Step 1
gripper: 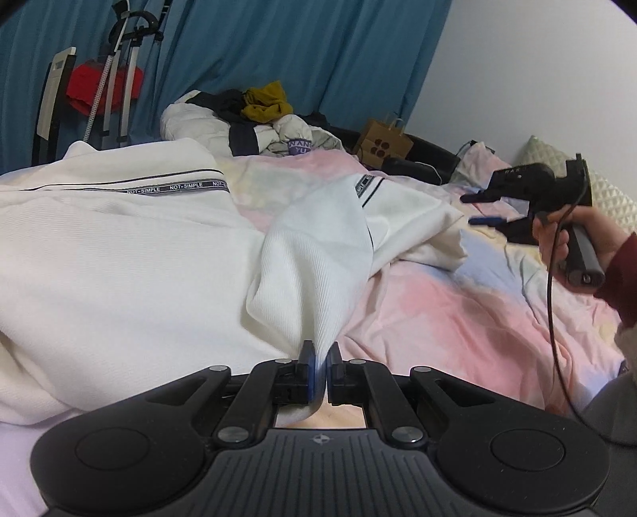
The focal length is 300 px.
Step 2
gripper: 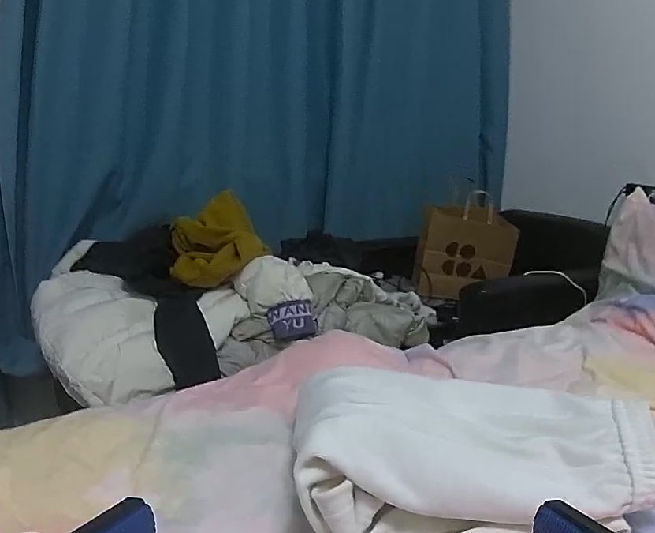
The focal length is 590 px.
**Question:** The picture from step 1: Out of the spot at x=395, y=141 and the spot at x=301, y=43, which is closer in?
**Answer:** spot at x=301, y=43

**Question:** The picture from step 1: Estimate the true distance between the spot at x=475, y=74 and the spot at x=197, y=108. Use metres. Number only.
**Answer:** 1.84

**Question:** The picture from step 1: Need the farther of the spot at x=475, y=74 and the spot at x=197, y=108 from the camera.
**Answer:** spot at x=475, y=74

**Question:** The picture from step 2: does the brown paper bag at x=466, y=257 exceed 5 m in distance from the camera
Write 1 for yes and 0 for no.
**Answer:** 0

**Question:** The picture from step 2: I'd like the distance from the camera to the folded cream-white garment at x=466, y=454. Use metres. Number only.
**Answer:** 0.50

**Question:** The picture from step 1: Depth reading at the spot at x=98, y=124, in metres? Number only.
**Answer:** 1.01

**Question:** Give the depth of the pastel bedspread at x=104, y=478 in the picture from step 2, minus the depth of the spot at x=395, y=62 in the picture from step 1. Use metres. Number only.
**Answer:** -1.08

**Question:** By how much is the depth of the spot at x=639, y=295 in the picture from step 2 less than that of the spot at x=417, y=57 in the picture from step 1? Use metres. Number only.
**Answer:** 0.52

